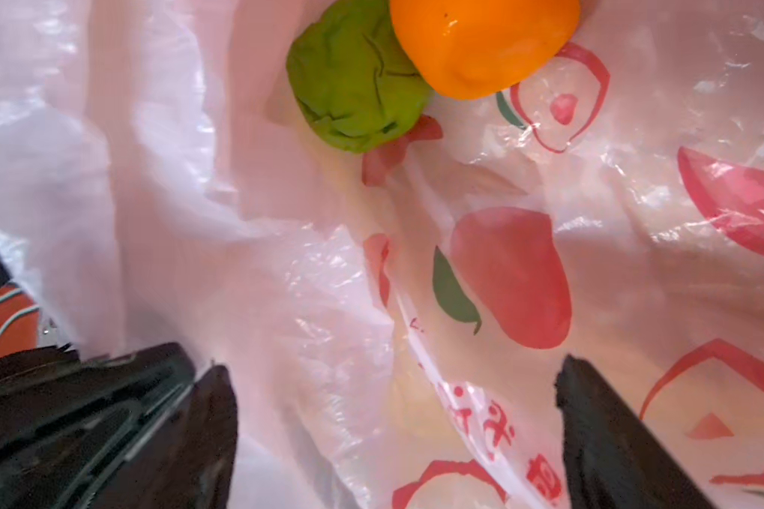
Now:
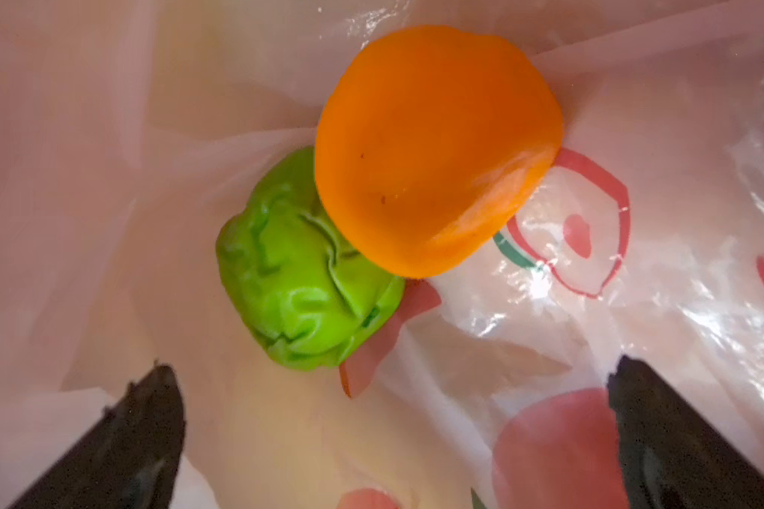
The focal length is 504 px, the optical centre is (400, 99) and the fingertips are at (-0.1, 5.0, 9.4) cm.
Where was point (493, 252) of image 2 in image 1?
[493, 110]
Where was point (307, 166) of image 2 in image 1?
out of view
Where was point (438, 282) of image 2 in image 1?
[446, 122]
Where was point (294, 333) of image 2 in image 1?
[338, 114]
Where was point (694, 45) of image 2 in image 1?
out of view
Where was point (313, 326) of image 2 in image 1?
[355, 112]
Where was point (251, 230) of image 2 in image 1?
[324, 34]
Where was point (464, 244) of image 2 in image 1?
[484, 84]
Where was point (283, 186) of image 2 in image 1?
[355, 9]
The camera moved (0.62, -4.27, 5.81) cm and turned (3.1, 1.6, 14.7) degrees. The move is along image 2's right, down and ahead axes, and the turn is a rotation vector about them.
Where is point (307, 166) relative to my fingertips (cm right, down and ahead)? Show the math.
In image 1: out of view, so can't triangulate
Estimated depth ~ 17.6 cm
Right of the camera = (x - centre x) * depth / focal length = (307 - 400) * 17.6 / 504 = -3.2 cm
Down from the camera = (y - centre y) * depth / focal length = (166 - 99) * 17.6 / 504 = 2.3 cm
Offset = (right, down, depth) - fingertips = (-3.2, 2.3, 17.6) - (-0.1, 5.0, 9.4) = (-3.1, -2.7, 8.2) cm
Between the fingers? no
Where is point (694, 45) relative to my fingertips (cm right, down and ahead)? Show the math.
In image 1: out of view, so can't triangulate
Estimated depth ~ 14.5 cm
Right of the camera = (x - centre x) * depth / focal length = (694 - 400) * 14.5 / 504 = 8.5 cm
Down from the camera = (y - centre y) * depth / focal length = (45 - 99) * 14.5 / 504 = -1.6 cm
Offset = (right, down, depth) - fingertips = (8.5, -1.6, 14.5) - (-0.1, 5.0, 9.4) = (8.6, -6.6, 5.1) cm
Between the fingers? no
